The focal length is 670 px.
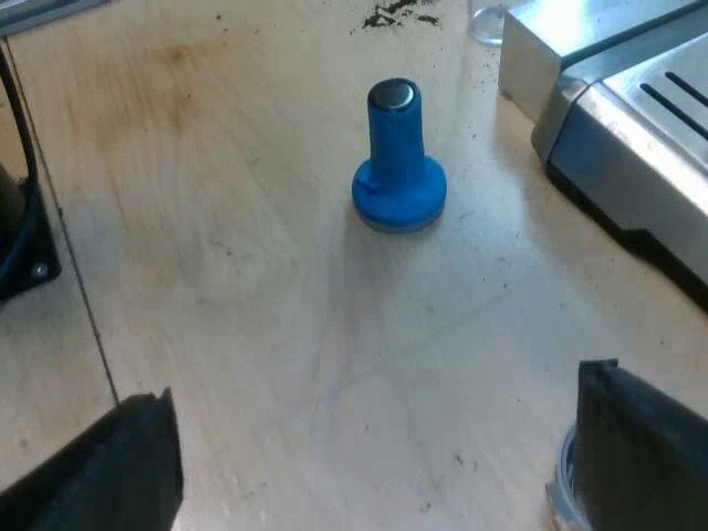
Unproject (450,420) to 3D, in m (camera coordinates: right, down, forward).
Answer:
(0.037, 0.062, 0.291)

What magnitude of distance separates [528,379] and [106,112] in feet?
1.007

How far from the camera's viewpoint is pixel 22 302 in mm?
346

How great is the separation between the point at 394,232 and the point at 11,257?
0.643 feet

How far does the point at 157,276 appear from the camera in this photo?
0.350 m

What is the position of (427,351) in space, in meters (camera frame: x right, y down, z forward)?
(0.029, 0.034, 0.312)

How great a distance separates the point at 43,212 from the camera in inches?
14.82

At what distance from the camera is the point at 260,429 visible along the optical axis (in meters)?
0.295

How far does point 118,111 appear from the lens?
1.408 ft

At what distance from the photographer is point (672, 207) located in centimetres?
29.5

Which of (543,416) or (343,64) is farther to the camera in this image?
(343,64)

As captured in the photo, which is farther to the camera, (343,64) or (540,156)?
(343,64)

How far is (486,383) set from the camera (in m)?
0.300

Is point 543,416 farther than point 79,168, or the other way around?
point 79,168

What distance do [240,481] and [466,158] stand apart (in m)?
0.213

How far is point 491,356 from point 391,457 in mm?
66

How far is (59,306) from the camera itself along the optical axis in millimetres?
343

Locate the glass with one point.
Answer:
(486,20)
